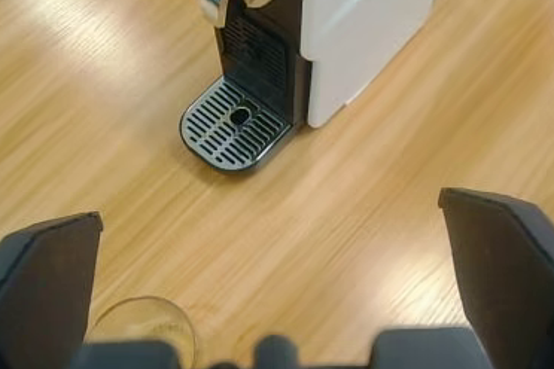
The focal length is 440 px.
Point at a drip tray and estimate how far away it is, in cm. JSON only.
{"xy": [228, 127], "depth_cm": 38.9}
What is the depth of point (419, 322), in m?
0.356
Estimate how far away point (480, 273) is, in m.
0.103
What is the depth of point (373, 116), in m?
0.418
